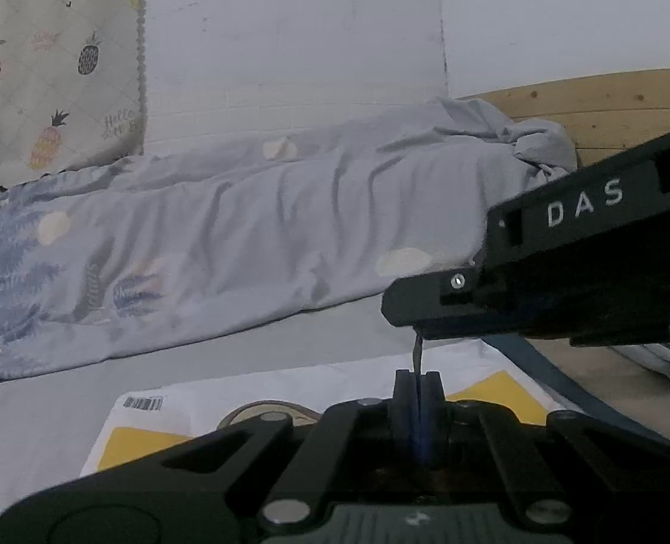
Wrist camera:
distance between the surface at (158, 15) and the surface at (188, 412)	128.4 cm
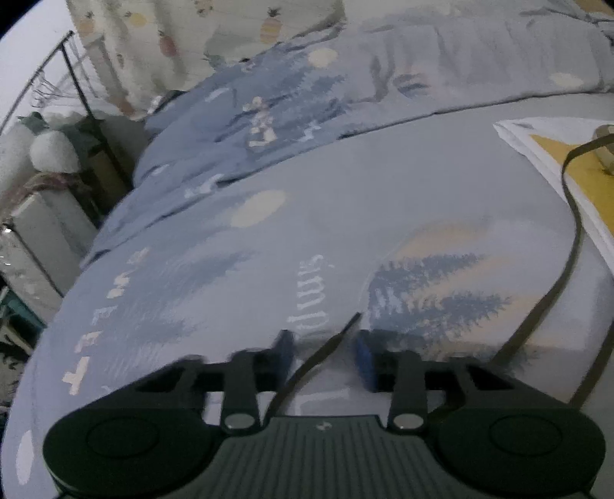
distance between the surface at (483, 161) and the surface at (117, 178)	141.7 cm
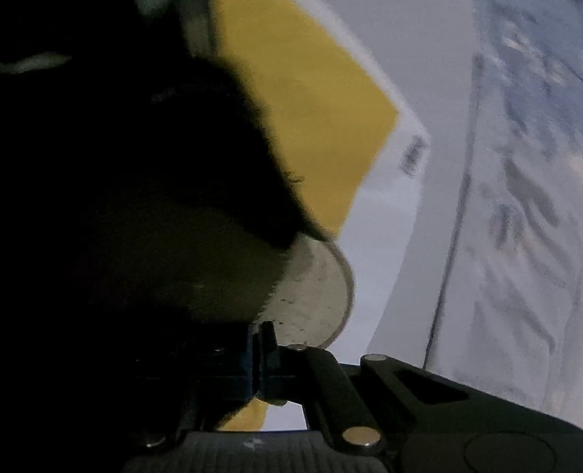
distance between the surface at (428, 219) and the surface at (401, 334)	13.3 cm
